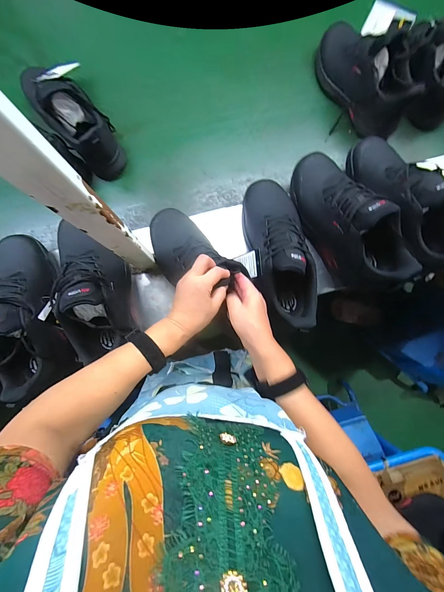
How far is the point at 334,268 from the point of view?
559 millimetres

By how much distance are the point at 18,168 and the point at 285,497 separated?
29.1cm

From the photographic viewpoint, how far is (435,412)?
118.6 cm

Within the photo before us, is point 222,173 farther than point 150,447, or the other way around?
point 222,173

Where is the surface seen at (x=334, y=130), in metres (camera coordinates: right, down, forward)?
(0.267, -0.394, 0.620)

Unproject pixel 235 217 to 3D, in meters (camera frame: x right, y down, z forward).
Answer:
(0.031, -0.175, 0.580)

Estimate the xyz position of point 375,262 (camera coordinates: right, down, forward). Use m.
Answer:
(0.311, -0.068, 0.531)

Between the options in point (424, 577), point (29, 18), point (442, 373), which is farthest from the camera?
point (442, 373)

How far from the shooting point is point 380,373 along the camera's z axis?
1.20 metres

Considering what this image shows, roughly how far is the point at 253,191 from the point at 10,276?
481 mm

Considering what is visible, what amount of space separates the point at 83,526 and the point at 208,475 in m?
0.07

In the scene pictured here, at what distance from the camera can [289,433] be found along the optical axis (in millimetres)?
224

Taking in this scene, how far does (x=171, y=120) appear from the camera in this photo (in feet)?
2.04

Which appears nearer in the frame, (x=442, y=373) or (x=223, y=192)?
(x=223, y=192)

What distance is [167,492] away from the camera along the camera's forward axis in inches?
6.37

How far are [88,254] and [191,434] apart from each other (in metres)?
0.39

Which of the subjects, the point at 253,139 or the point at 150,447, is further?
the point at 253,139

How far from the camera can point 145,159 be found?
61.0 centimetres

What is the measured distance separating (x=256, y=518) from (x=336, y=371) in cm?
117.9

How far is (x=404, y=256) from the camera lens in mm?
475

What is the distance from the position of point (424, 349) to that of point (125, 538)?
1247 millimetres

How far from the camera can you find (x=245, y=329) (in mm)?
370

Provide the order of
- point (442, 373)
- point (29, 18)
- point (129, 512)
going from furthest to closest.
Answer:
point (442, 373) → point (29, 18) → point (129, 512)
